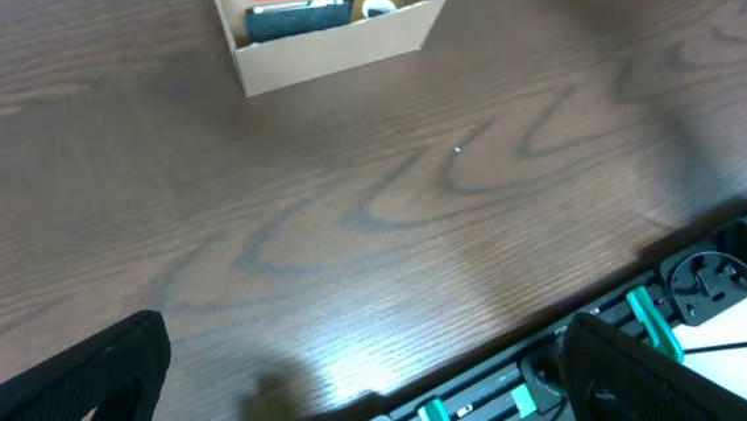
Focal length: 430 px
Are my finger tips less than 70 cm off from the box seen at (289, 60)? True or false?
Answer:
True
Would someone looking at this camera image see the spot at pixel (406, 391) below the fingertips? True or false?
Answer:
True
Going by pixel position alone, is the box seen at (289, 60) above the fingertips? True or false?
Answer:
True
